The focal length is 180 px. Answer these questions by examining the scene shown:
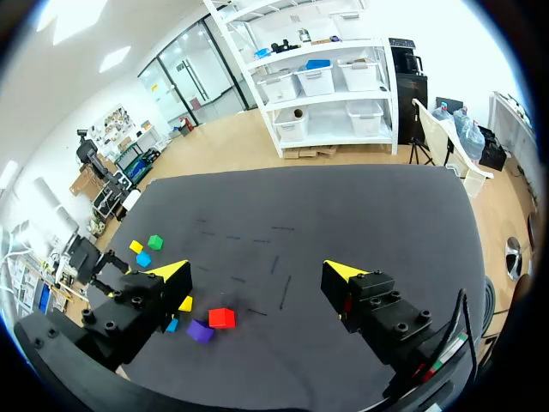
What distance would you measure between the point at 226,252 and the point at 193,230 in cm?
13.5

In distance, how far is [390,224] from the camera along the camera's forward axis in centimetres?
25.5

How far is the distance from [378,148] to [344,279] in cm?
173.2

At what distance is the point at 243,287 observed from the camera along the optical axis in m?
0.288

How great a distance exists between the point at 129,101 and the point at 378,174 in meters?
5.651

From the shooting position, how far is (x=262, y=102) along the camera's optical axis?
4.648 ft

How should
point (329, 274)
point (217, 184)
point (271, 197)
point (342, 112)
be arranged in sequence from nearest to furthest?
1. point (329, 274)
2. point (271, 197)
3. point (217, 184)
4. point (342, 112)

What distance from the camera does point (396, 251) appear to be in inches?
8.71

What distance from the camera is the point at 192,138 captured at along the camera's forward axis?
365.4cm

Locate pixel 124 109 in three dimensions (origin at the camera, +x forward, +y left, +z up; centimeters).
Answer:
(337.8, 371.7, 243.8)

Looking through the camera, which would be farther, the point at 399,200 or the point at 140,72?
the point at 140,72

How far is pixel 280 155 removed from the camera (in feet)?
5.957

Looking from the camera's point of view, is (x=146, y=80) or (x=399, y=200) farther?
(x=146, y=80)

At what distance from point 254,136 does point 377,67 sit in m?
1.830

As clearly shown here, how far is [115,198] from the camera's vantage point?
2.729 m

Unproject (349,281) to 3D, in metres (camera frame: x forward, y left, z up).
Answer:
(0.073, -0.041, -0.039)

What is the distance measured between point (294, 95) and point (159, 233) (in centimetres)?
135.4

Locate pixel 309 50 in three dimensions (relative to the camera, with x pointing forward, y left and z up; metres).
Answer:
(0.957, -0.341, 1.094)

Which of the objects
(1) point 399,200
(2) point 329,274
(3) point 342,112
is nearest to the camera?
(2) point 329,274

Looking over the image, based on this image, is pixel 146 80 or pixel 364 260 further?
pixel 146 80

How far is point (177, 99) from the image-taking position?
12.568ft

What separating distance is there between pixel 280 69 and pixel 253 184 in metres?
1.636

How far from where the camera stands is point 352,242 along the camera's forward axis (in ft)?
0.879
